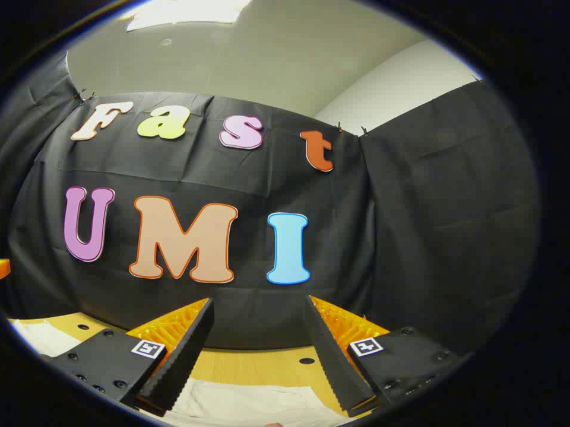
**Question:** Along the viewing direction, how far away is the point at <223, 131>? Tell me briefly.
**Answer:** I'd say 65.7 cm.

**Question:** Along the viewing direction, how far away is the point at <373, 251>? Tell me briefly.
**Answer:** I'd say 87.1 cm.

**Question:** Along the viewing direction, how far away is the point at <412, 161>? Tell me briefly.
**Answer:** I'd say 78.6 cm.

**Question:** Along the viewing direction, how far away is the point at <334, 185>? Tell me briefly.
**Answer:** I'd say 85.6 cm.

**Question:** Along the viewing direction, how far away is the point at <126, 111>? Tell me briefly.
**Answer:** I'd say 48.0 cm.

**Question:** Along the viewing direction, how far away is the point at <398, 217>? Tell me briefly.
**Answer:** I'd say 82.6 cm.

